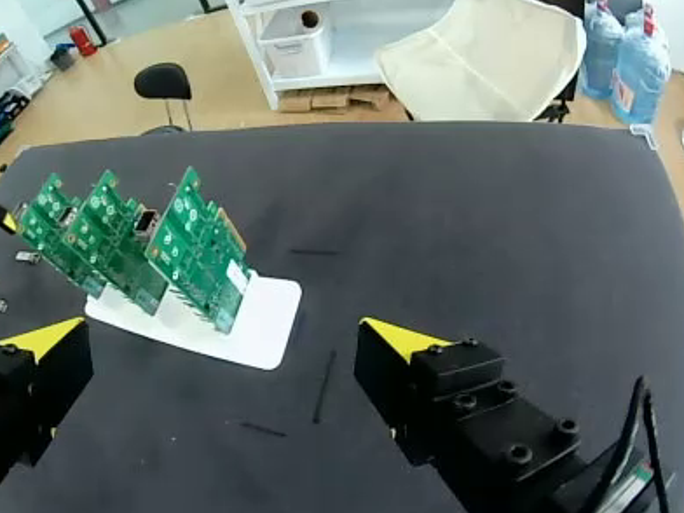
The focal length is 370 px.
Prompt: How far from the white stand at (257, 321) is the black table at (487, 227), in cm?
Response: The distance is about 21.7 cm.

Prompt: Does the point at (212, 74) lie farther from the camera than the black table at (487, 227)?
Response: yep

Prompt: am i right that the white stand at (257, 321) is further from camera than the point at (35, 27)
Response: nope

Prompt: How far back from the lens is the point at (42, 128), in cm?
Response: I'd estimate 221.1 cm.

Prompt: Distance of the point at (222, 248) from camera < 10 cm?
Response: nope

